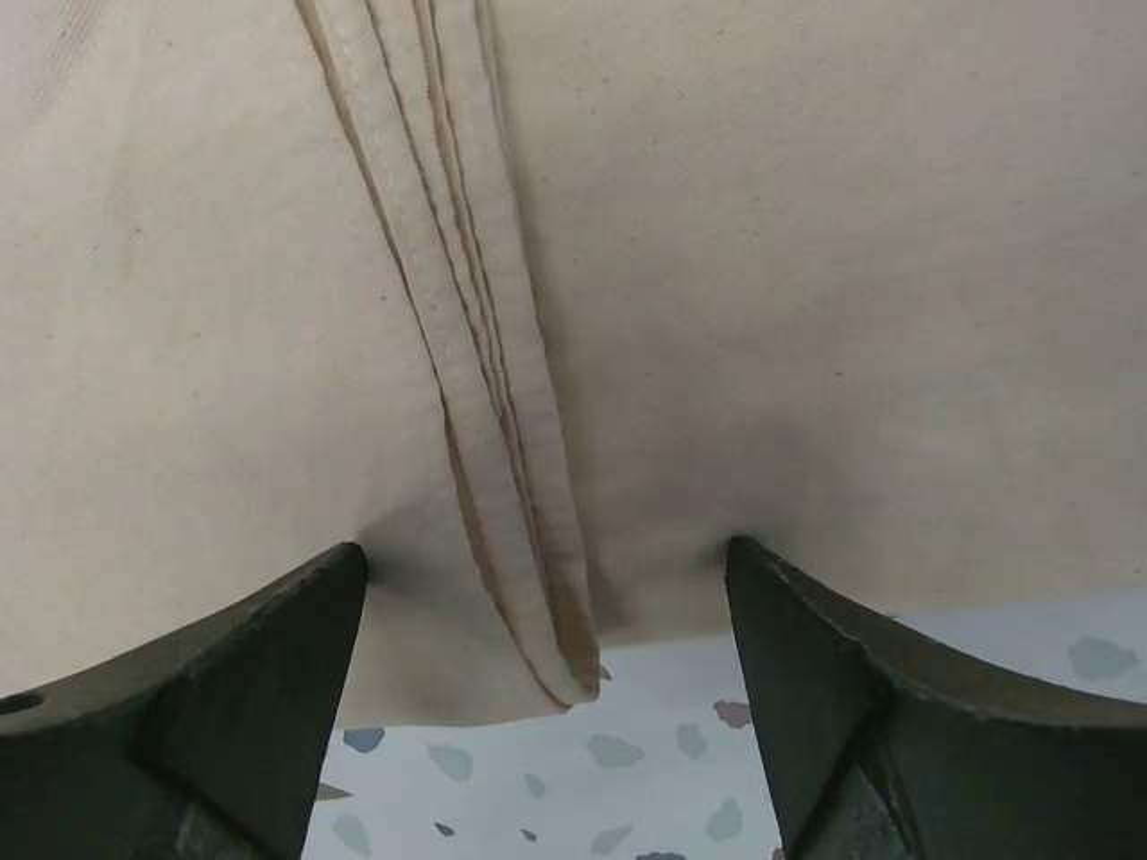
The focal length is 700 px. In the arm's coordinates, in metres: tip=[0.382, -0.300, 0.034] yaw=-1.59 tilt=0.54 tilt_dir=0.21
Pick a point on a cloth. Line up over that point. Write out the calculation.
Cloth: pixel (827, 242)
Going straight down, the gripper lands at: (551, 536)
Offset right in the picture: about 0.053 m
Offset up in the picture: about 0.063 m
Picture right, in the arm's axes = (cos(yaw), sin(yaw)) = (cos(-1.59), sin(-1.59)) = (-0.019, -1.000)
Picture up, in the arm's axes = (-sin(yaw), cos(yaw)) = (1.000, -0.019)
Move = offset right * picture right + offset up * picture up = 0.053 * (-0.019, -1.000) + 0.063 * (1.000, -0.019) = (0.062, -0.054) m
Goal = tip + move = (0.382, -0.300) + (0.062, -0.054) = (0.444, -0.354) m
Length of the move = sqrt(0.062^2 + (-0.054)^2) = 0.082 m
Already lined up (within 0.02 m)? 0.082 >= 0.02, so no
